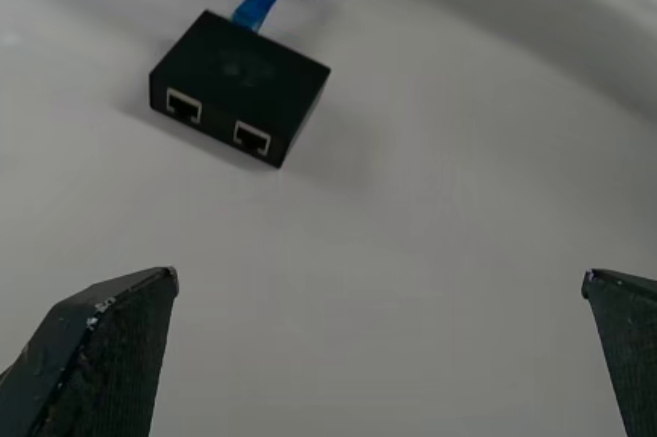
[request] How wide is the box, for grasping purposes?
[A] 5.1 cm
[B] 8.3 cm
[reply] A
